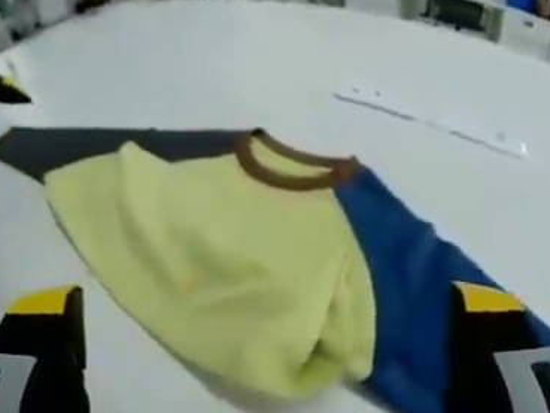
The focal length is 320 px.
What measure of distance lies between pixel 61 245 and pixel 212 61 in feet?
1.49

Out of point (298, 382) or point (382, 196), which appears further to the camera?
point (382, 196)

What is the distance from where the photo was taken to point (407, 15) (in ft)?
6.71

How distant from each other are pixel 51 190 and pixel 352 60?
53.9 centimetres

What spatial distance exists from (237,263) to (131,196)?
0.389 ft

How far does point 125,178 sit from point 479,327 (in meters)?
0.30

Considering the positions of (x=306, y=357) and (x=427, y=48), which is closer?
(x=306, y=357)

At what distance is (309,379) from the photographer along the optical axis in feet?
0.59

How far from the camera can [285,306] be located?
219 millimetres

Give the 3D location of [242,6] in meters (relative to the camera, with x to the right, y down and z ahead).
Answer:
(-0.114, -0.701, 0.954)

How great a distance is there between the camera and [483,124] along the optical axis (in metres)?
0.38

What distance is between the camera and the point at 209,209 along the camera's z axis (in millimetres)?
294

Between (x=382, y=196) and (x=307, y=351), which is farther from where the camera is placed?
(x=382, y=196)

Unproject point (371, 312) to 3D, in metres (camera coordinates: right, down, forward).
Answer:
(0.069, 0.078, 0.214)

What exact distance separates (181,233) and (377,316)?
17.7cm

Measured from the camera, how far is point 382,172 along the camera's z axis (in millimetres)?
324

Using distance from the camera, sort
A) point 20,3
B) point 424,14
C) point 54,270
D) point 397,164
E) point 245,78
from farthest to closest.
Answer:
point 20,3, point 424,14, point 245,78, point 397,164, point 54,270

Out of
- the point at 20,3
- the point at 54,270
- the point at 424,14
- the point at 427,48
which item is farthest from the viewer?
the point at 20,3

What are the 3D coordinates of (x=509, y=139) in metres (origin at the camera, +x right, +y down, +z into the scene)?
(0.334, -0.078, 0.353)

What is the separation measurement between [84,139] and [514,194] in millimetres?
566

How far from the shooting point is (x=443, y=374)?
175 mm

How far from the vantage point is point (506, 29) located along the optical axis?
140.7 cm

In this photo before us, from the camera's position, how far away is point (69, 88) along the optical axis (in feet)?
1.75
